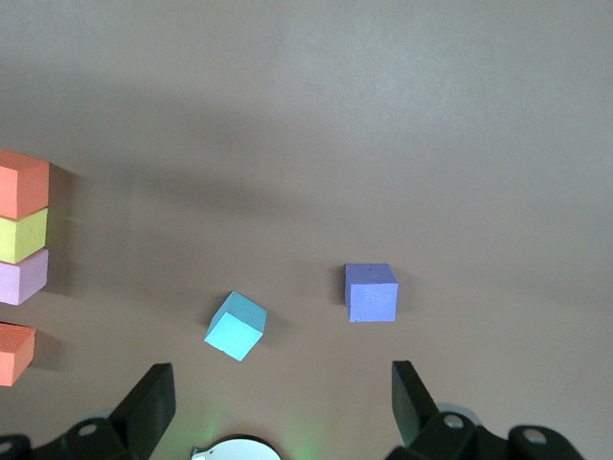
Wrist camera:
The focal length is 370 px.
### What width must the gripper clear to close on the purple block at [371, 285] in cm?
~6.8 centimeters

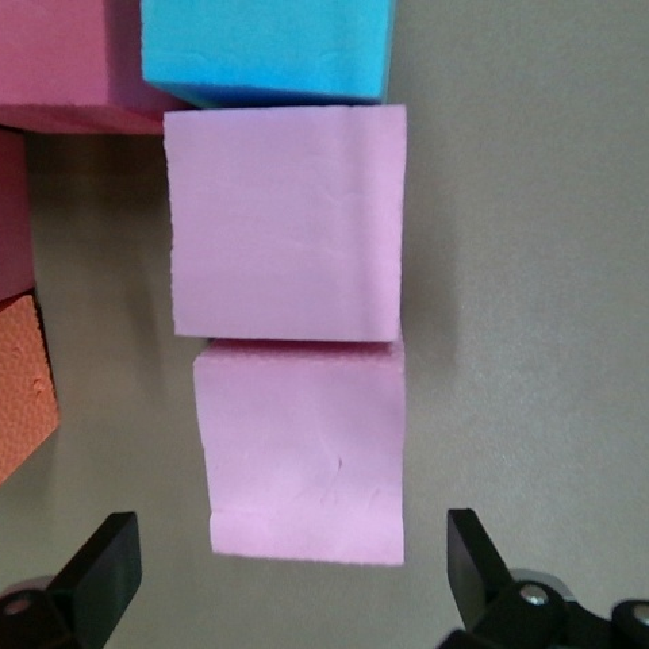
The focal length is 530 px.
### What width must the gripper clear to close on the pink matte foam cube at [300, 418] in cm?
~5.8 centimeters

